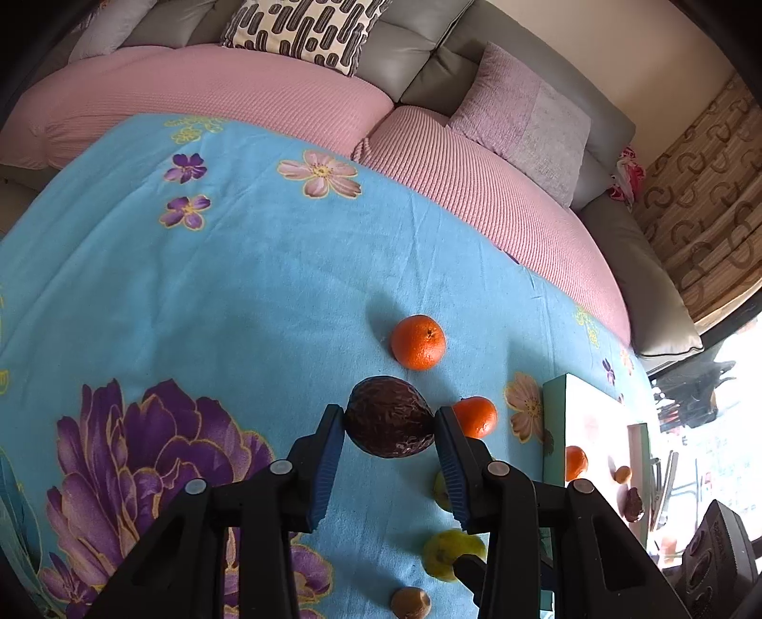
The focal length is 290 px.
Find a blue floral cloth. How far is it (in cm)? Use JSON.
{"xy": [207, 282], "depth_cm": 16.3}
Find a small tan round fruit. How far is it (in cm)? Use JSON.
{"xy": [620, 474], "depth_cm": 25.8}
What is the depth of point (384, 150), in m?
0.383
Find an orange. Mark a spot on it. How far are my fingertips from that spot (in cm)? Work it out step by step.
Where the fingertips would meet: pixel (385, 412), depth ≈ 13.1 cm
Orange: pixel (419, 342), depth ≈ 19.2 cm
Ahead = object depth - fingertip depth = 19.2 - 13.1 = 6.1 cm
Right of the fingertips ≈ 2.2 cm
Down from the fingertips ≈ -3.0 cm
Straight-line distance = √(ahead² + right² + down²) = √(6.1² + 2.2² + (-3.0)²) = 7.1 cm
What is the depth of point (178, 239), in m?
0.161
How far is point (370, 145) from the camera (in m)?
0.397
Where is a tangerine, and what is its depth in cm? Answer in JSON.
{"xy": [575, 456], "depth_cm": 20.9}
